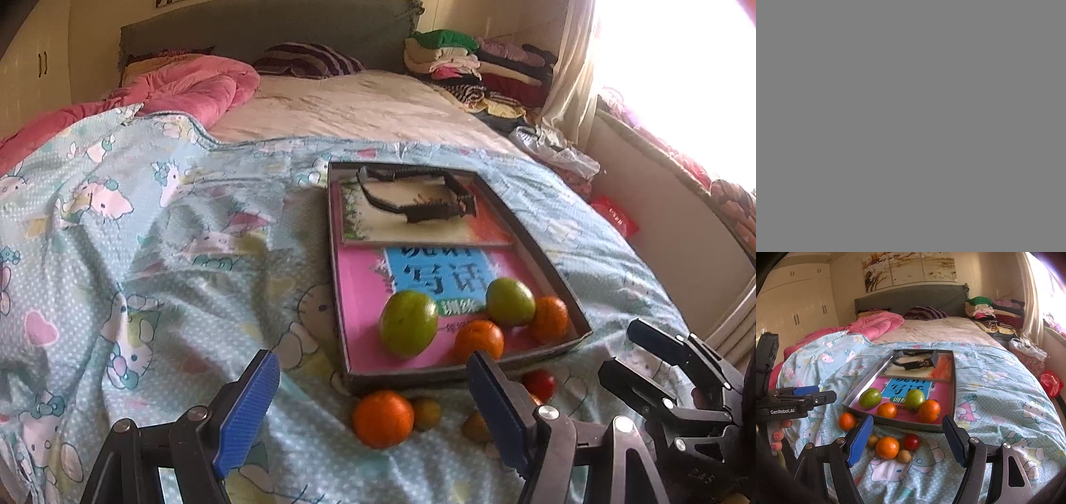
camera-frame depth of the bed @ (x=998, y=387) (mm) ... 241
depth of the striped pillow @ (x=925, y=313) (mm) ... 1371
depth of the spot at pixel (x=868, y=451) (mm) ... 179
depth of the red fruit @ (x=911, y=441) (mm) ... 177
